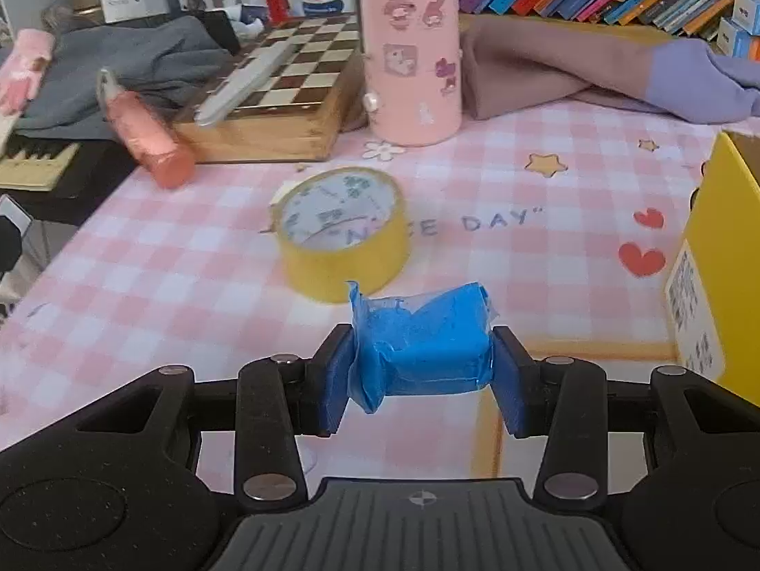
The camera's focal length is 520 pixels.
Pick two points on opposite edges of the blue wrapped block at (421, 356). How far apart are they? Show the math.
Actual size ≈ 2.6 cm
Endpoints: (418, 295), (424, 395)
Apparent size = sqrt((424 - 418)^2 + (395 - 295)^2) = 100 px
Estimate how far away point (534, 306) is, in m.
0.29
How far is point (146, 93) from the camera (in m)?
0.46
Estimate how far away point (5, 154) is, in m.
0.46
